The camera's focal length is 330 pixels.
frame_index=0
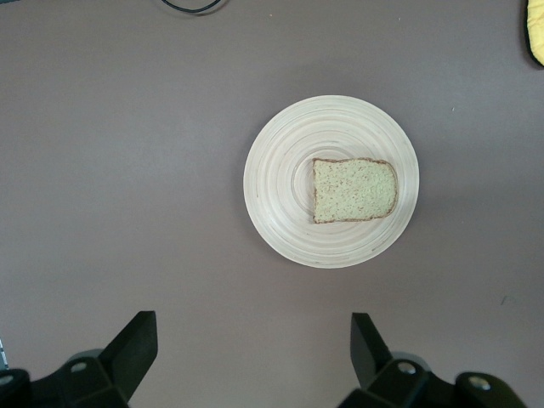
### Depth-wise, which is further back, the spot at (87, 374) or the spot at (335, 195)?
the spot at (335, 195)

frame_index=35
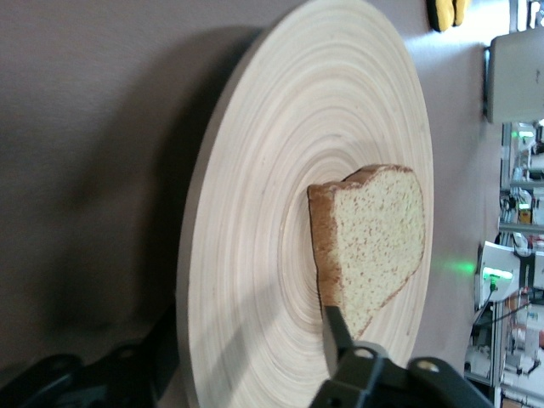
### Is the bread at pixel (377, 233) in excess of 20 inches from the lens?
no

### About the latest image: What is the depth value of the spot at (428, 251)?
about 13.4 inches

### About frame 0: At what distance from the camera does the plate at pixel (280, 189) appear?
about 23.9 inches

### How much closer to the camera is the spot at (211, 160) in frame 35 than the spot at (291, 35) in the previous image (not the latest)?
18.0 inches

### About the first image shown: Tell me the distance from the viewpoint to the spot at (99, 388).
about 3.8 inches

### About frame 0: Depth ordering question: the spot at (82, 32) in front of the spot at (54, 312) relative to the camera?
yes

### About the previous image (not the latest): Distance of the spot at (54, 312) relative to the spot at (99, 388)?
about 29.0 inches

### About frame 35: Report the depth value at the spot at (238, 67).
about 5.0 inches

